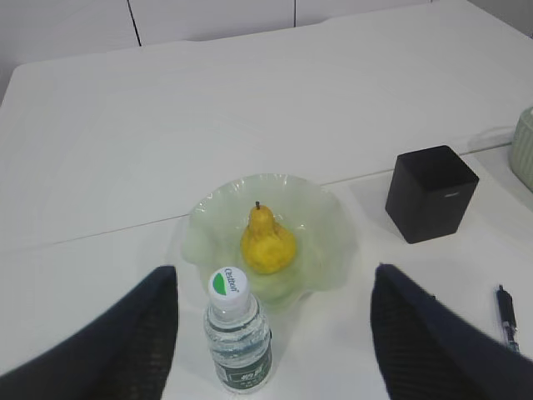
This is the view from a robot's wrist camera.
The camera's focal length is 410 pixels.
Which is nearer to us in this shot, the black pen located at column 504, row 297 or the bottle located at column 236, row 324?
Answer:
the bottle
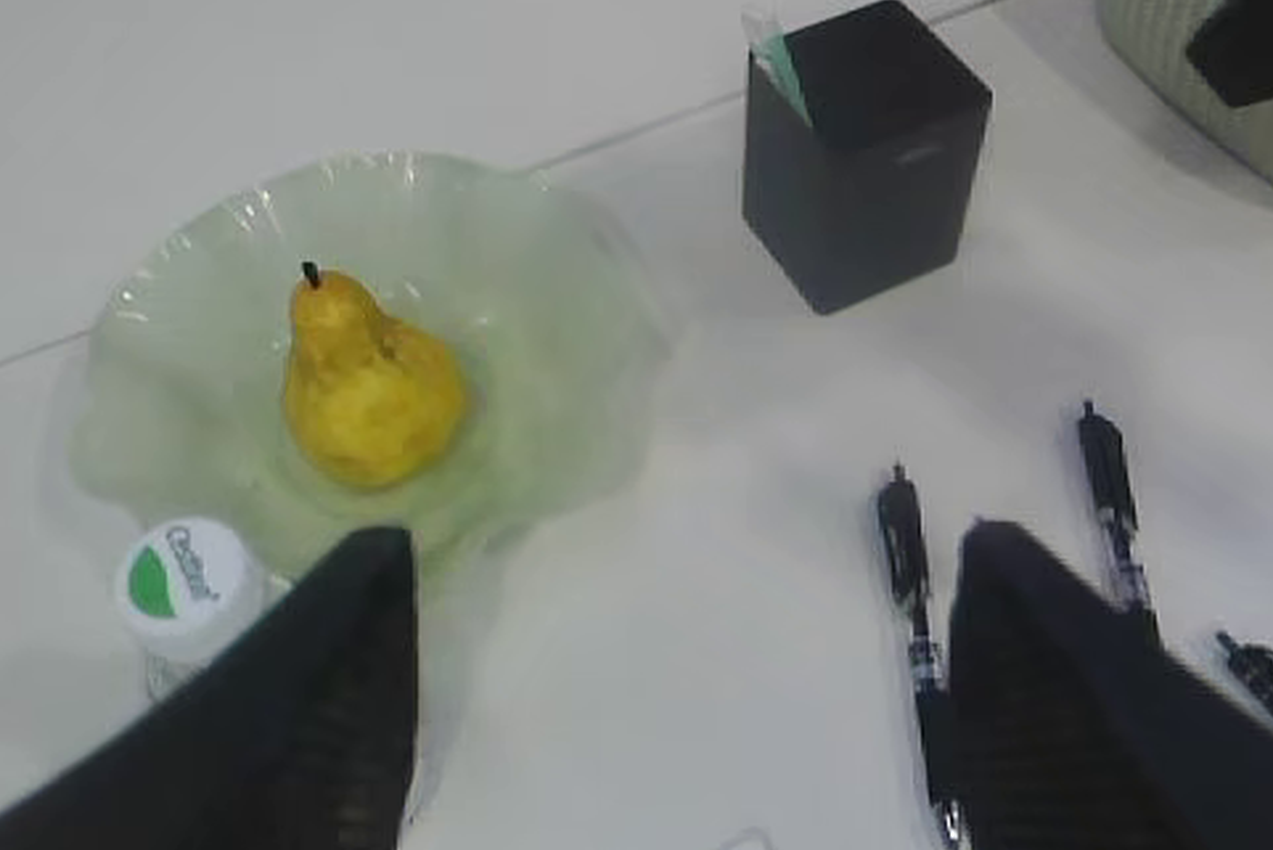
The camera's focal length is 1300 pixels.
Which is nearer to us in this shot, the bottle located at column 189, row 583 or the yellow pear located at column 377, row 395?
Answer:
the bottle
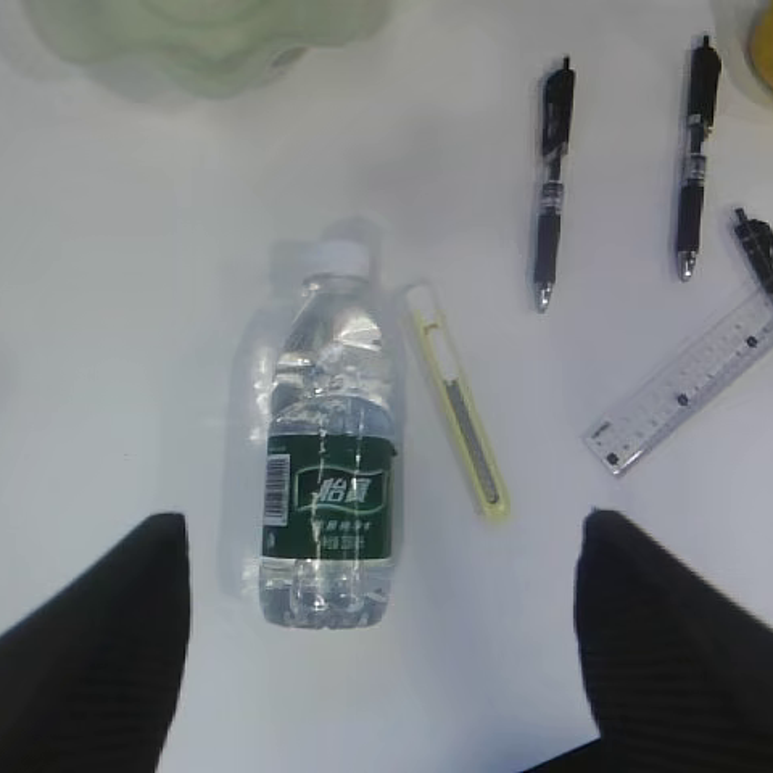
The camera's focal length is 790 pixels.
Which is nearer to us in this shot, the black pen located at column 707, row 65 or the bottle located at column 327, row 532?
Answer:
the bottle
